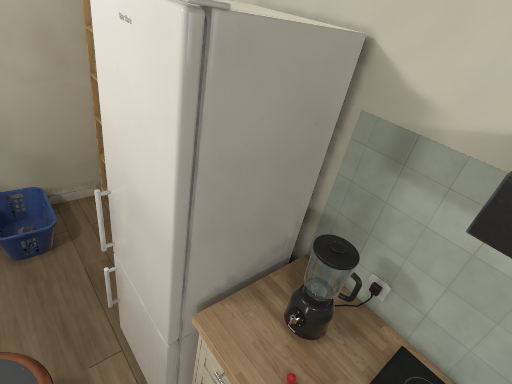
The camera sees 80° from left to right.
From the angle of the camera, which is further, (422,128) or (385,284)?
(385,284)

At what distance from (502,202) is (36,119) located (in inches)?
111.68

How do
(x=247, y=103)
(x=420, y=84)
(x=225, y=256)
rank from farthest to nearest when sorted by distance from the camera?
(x=225, y=256) > (x=420, y=84) > (x=247, y=103)

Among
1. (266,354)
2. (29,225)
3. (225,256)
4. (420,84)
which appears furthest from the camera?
(29,225)

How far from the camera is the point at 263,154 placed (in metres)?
0.955

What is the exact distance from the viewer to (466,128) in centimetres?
85.5

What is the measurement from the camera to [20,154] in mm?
2386

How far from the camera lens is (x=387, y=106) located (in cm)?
100.7

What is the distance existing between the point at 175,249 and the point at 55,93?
6.934 ft

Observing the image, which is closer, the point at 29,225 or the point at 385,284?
the point at 385,284

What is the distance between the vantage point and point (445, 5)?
0.826 m

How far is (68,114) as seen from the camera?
2455 mm

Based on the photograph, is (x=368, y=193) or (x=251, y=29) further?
(x=368, y=193)

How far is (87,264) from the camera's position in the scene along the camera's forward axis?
7.450 feet

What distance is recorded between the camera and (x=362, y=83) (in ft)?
3.458

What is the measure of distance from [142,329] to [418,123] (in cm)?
144.3

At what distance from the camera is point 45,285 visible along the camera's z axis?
206.6 centimetres

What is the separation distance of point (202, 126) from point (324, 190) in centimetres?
70.1

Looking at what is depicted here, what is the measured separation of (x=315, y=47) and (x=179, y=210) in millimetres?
595

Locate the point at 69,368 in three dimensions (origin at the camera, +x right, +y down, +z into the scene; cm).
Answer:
(-102.8, 97.3, 167.9)

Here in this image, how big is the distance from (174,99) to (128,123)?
33.5cm

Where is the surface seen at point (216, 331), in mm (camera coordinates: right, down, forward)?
(-135, 478, 1043)

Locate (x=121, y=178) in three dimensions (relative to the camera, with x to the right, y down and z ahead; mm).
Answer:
(-503, -50, 1138)
